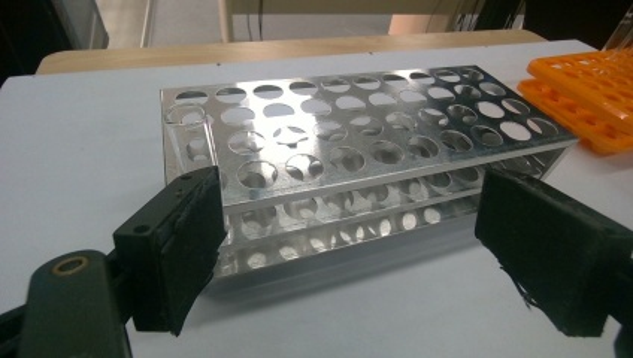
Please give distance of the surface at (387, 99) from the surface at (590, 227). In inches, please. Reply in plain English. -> Measured point to point, the surface at (387, 99) and the surface at (590, 227) are 6.3 inches apart.
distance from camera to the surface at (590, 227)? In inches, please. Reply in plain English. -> The camera is separated from the surface at (590, 227) by 2.6 inches.
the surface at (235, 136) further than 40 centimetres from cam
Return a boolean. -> False
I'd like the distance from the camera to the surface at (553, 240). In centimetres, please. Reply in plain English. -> The depth of the surface at (553, 240) is 7.4 centimetres.
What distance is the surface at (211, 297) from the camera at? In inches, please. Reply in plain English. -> Relative to the camera, the surface at (211, 297) sits at a depth of 7.2 inches.
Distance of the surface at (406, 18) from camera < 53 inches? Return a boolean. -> False
